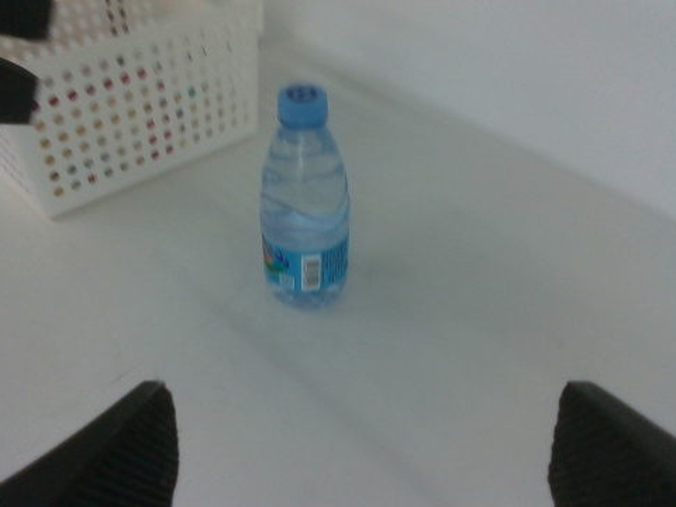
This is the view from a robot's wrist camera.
If this image were a map with north pointing down, which of the bottle at (304, 202) or the ribbed blue cap at (302, 99) would lie further north?
The bottle
If a gripper is opened to exactly fit the bottle at (304, 202) and then used on the ribbed blue cap at (302, 99), would the opening be too wide or too narrow?
Too wide
In image coordinates where y increases downward, which object has the bigger y value: the bottle at (304, 202) or the ribbed blue cap at (302, 99)?
The bottle
